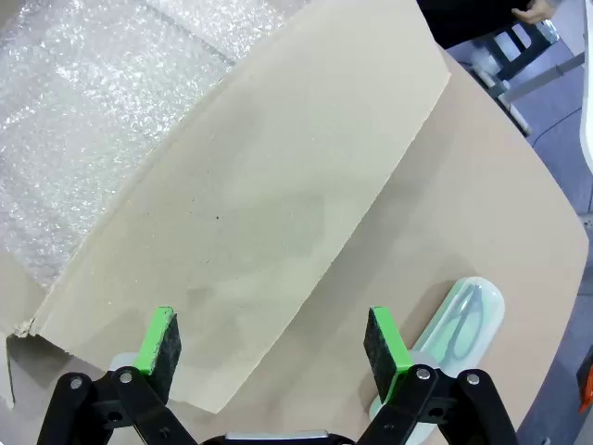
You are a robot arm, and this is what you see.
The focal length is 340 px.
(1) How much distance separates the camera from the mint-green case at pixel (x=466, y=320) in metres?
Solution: 0.257 m.
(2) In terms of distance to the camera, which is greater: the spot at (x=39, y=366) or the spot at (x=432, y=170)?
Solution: The spot at (x=432, y=170).
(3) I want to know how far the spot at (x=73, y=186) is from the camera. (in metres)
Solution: 0.209 m.
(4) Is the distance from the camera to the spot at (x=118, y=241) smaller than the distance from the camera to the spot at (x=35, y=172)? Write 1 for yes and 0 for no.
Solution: 1
